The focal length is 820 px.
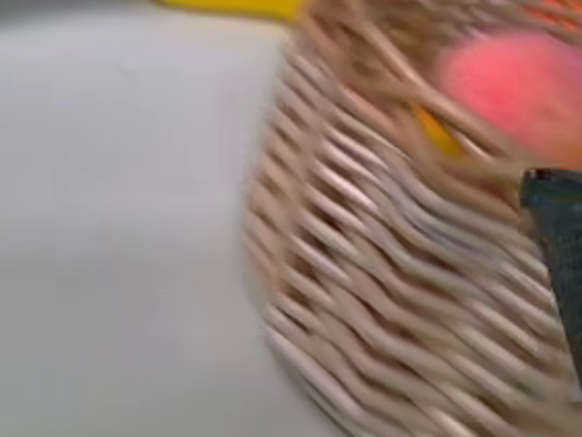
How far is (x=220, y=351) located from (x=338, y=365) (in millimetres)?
35

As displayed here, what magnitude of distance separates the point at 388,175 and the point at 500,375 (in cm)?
5.2

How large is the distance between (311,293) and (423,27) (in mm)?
137

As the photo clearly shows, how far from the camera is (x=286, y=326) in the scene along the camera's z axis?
234 mm

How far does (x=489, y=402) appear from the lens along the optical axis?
0.20m

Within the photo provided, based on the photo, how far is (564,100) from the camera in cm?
29.9

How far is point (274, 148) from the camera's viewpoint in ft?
0.82

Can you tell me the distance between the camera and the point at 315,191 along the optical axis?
220 millimetres

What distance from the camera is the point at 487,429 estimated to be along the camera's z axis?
20.1 centimetres

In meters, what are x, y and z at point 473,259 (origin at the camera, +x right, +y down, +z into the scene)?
(0.039, 0.009, 0.188)

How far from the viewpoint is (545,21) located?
32.8cm

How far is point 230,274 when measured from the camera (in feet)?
0.85

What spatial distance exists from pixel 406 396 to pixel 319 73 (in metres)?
0.09

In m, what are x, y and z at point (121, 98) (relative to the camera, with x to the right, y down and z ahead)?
(-0.071, -0.050, 0.333)

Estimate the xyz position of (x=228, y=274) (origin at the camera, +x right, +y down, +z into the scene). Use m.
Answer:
(-0.020, 0.018, 0.260)

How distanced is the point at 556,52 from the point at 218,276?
0.491 ft

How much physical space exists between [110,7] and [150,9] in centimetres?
2.0

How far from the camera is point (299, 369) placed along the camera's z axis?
9.06 inches
